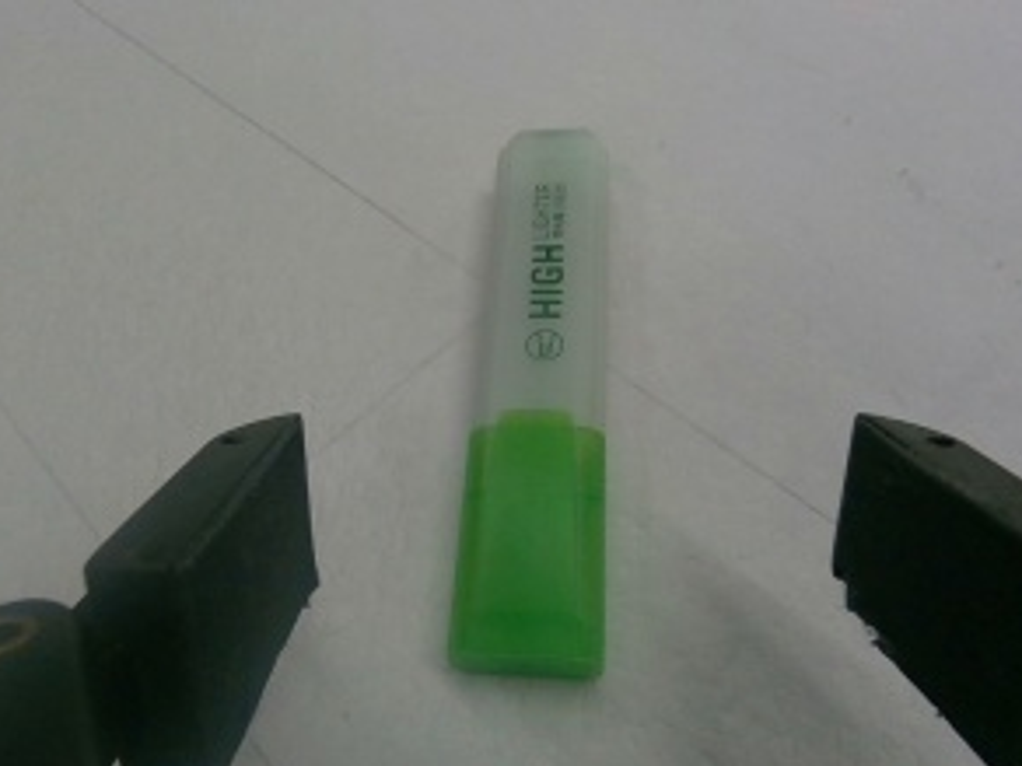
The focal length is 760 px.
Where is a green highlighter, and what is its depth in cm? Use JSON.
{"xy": [533, 410], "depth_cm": 13.2}
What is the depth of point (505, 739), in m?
0.12
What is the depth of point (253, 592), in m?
0.08
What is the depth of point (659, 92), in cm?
20.0
